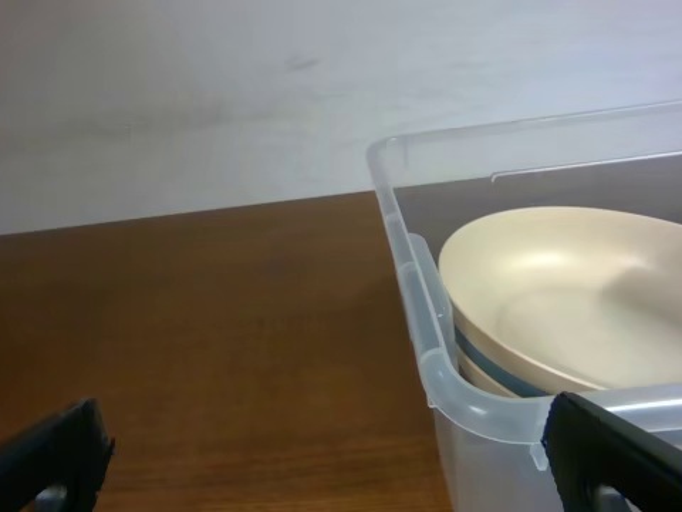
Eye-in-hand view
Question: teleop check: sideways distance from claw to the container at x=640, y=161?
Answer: right by 24.7 centimeters

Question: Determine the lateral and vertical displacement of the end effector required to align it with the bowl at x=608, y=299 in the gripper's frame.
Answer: right by 19.9 centimeters, then down by 10.0 centimeters

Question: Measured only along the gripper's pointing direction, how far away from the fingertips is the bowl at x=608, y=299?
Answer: 21.2 centimeters

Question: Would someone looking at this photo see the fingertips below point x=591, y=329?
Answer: yes

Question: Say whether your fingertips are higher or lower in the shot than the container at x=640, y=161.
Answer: lower

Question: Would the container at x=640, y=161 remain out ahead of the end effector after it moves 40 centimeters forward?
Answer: no

